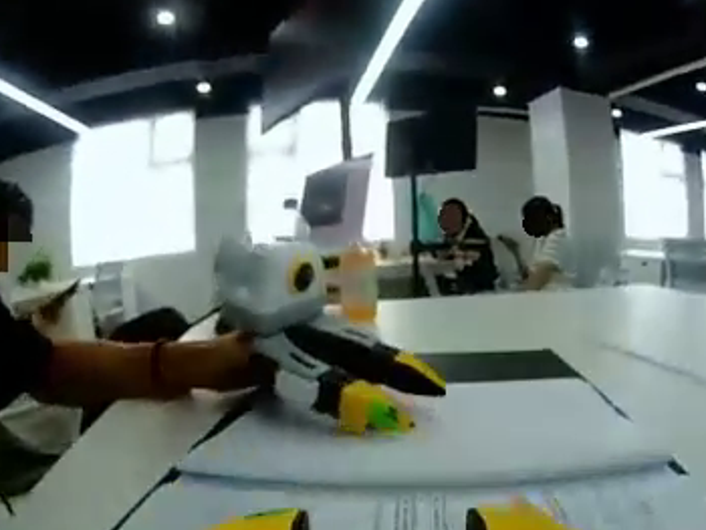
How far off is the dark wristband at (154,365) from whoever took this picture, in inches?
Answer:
Looks like 14.8 inches.
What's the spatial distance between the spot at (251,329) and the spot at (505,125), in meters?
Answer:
They're about 5.238 meters apart.
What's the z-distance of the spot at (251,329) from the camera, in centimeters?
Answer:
I'd estimate 32.2 centimeters.
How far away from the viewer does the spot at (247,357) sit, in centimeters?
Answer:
The depth is 34.4 centimeters.
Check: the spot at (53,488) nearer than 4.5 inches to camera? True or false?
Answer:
False.
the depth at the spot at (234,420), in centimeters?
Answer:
I'd say 32.9 centimeters.
